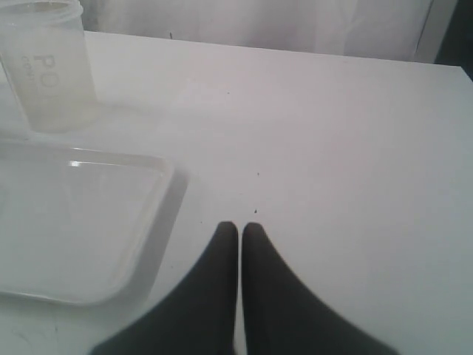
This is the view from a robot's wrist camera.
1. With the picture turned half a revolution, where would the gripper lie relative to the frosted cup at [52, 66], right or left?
left
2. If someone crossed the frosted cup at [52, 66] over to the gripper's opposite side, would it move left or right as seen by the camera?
right
